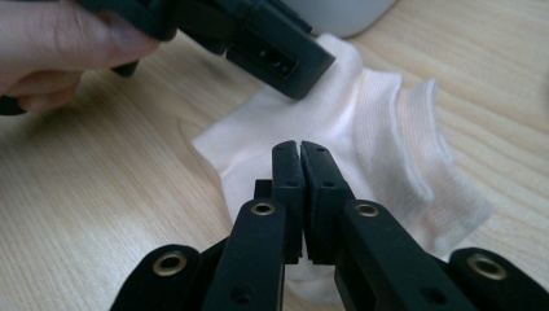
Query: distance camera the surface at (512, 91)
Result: 147 mm
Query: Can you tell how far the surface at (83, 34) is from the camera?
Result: 89 mm
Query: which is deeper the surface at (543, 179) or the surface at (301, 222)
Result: the surface at (543, 179)
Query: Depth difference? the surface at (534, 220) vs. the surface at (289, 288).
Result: 21 mm
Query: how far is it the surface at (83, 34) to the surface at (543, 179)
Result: 188 mm
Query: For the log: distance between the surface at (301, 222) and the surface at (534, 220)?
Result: 107 mm
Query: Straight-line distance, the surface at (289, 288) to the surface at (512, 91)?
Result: 153 mm
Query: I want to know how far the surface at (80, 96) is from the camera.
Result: 166 mm
